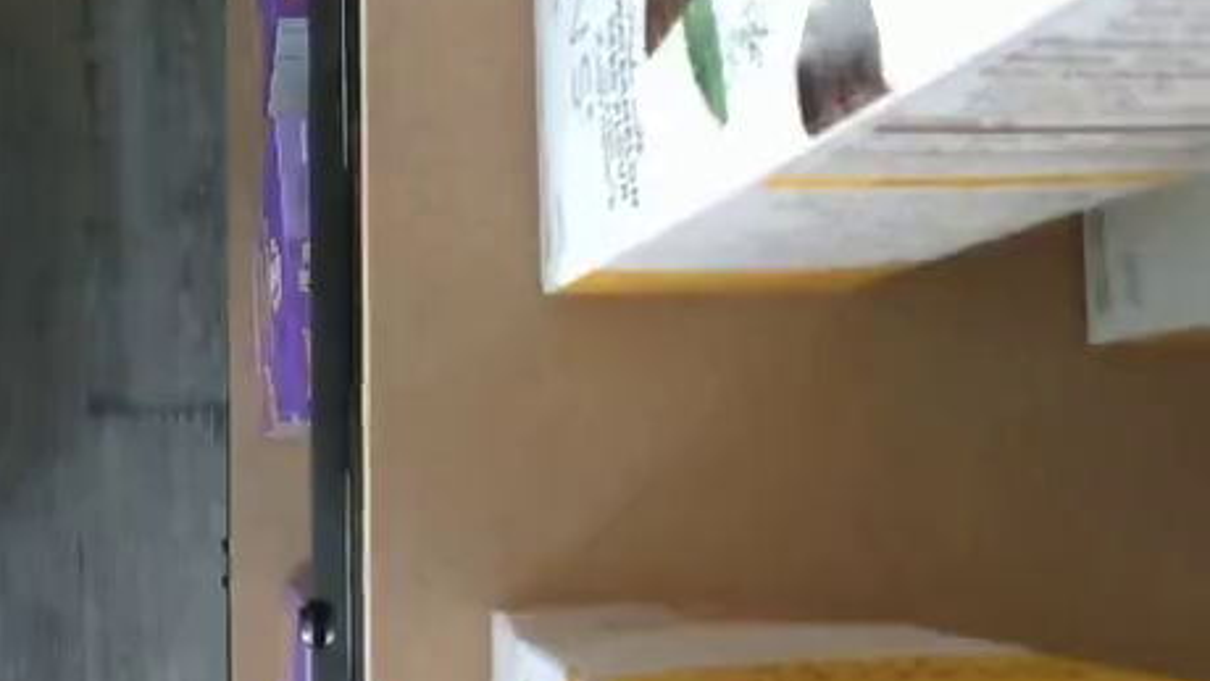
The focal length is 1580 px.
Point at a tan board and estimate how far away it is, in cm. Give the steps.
Location: (448, 450)
Edge pixels: (372, 342), (1082, 336)
Size in the image = √((1082 − 372)² + (342 − 336)²) = 710 px
Physical size ≈ 12.2 cm
Distance from the camera = focal length × physical size / size in the image = 1580 × 12.2 / 710 = 27.1 cm
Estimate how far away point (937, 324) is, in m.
0.269
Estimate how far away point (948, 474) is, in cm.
26.7
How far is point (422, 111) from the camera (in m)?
0.262
